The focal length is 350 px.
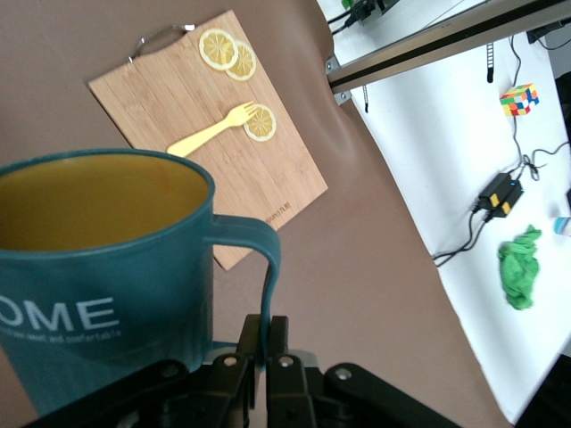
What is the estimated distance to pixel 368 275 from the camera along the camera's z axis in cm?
73.1

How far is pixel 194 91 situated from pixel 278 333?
1.483ft

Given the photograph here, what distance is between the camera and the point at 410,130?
2.491 feet

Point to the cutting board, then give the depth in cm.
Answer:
(198, 105), 51.1 cm

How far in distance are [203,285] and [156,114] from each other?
42.7cm

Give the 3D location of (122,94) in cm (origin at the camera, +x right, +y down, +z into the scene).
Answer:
(-22.3, -16.7, 46.3)

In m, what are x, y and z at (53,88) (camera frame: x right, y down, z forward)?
(-0.301, -0.165, 0.438)

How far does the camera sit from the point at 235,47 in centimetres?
52.1

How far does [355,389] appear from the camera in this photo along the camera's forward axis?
0.103 meters

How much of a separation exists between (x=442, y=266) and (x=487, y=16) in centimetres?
61.0

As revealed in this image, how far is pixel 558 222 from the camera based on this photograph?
3.512 feet

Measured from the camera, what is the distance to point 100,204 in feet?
0.512

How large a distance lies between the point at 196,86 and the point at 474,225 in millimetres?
759

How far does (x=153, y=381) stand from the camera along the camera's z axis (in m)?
0.106

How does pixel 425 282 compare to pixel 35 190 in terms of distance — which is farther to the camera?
pixel 425 282

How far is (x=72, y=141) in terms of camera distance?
453mm

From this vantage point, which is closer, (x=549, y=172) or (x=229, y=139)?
(x=229, y=139)
